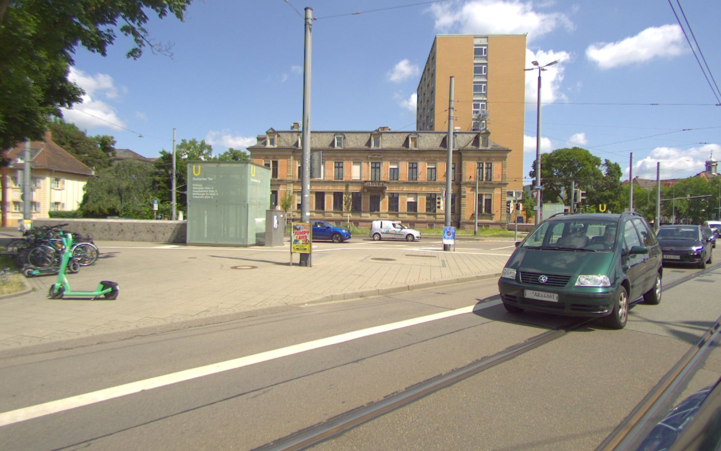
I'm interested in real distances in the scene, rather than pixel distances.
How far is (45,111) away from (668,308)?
909 inches

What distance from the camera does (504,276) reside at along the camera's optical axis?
6928mm

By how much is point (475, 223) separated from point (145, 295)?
5229 centimetres

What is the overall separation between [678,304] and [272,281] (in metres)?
8.17

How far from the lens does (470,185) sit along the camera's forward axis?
183ft

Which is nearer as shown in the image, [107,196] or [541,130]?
[541,130]

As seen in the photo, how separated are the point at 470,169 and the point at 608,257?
169 ft

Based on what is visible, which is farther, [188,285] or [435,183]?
[435,183]

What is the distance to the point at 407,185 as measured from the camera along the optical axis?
57.0 metres

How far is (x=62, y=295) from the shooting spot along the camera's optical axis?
6918 mm

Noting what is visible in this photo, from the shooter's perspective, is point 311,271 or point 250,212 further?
point 250,212

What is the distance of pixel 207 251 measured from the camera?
17083mm

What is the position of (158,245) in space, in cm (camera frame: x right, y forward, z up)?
(-1046, 2077, -101)

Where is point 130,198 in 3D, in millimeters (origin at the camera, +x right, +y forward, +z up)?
(-30432, 52757, 3445)

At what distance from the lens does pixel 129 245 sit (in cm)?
2127

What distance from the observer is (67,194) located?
186 ft

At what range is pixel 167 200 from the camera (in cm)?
5465

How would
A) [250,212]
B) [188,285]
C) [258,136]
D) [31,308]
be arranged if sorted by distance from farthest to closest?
1. [258,136]
2. [250,212]
3. [188,285]
4. [31,308]

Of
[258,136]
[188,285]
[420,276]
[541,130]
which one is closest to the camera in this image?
[188,285]

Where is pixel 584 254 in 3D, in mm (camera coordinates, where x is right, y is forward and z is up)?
(3424, 6444, -423)

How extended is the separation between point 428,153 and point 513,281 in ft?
169

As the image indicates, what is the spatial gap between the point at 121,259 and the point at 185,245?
7314 millimetres

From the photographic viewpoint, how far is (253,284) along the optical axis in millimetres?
8931
